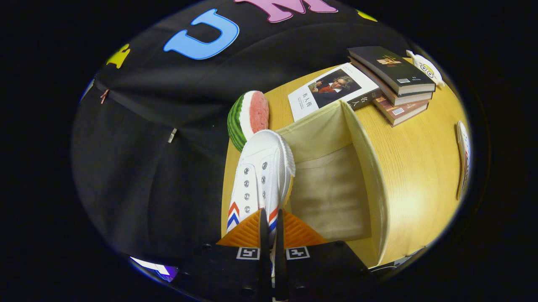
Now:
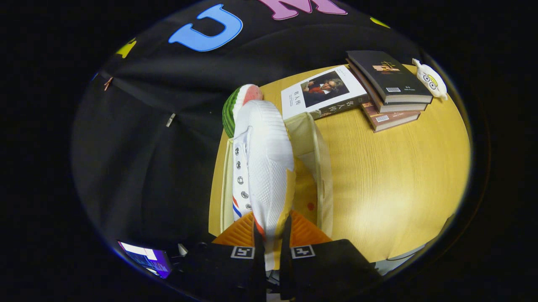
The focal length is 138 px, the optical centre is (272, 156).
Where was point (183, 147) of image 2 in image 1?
[188, 163]
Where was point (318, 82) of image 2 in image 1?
[327, 82]
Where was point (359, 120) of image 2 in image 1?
[375, 116]
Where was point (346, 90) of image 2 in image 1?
[358, 86]
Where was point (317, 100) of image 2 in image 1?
[330, 99]
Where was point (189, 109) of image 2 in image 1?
[191, 122]
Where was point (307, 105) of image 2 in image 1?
[319, 106]
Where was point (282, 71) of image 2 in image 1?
[284, 75]
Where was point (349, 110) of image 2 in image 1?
[363, 108]
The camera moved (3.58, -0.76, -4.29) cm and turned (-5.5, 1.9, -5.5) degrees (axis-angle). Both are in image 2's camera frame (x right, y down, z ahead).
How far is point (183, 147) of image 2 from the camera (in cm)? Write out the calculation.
Match in image 1: (188, 163)
Lens distortion: too large to triangulate
Depth: about 87.8 cm
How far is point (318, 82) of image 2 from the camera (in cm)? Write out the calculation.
Match in image 1: (327, 82)
Lens distortion: too large to triangulate
Depth: about 37.2 cm
